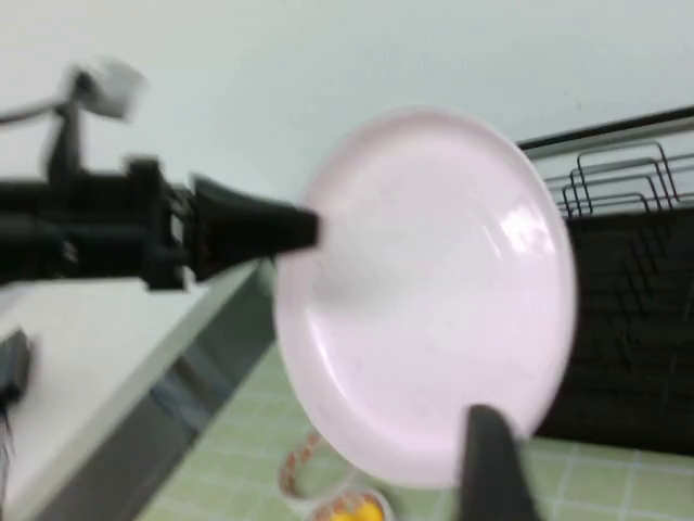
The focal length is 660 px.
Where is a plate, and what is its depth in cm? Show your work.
Location: (429, 308)
Edges: (360, 468), (495, 132)
Span in pixels = √((495 - 360)² + (468 - 132)²) = 362 px
Physical span ≈ 19.1 cm
Distance = focal length · physical span / span in pixels = 660 · 19.1 / 362 = 34.8 cm
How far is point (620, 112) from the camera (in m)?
0.676
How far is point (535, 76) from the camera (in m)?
0.691
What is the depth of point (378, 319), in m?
0.382
